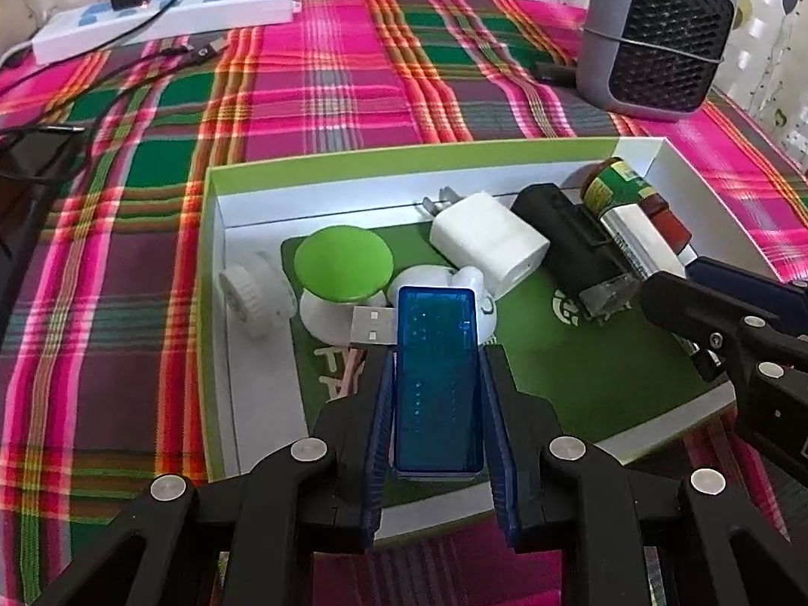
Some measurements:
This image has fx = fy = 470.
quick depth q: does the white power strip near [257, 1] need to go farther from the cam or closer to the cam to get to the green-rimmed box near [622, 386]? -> Closer.
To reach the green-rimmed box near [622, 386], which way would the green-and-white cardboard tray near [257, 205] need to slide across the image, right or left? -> Right.
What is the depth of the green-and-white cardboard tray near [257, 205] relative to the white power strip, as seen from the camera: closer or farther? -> Closer.
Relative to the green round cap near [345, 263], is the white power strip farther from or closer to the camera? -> Farther.
